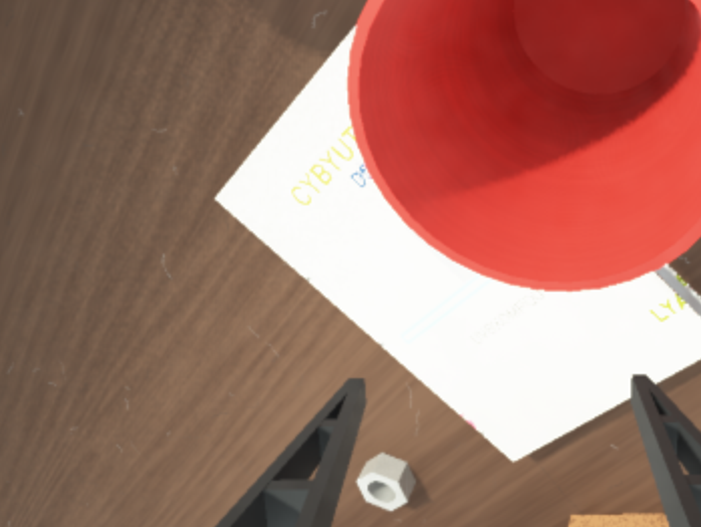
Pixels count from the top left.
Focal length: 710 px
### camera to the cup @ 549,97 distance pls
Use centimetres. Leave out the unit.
23.6

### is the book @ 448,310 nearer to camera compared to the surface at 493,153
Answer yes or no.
no

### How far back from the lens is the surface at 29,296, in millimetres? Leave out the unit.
459

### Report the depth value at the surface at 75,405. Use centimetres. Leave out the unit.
50.5

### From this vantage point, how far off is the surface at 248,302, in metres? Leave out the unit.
0.384

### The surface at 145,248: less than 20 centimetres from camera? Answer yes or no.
no

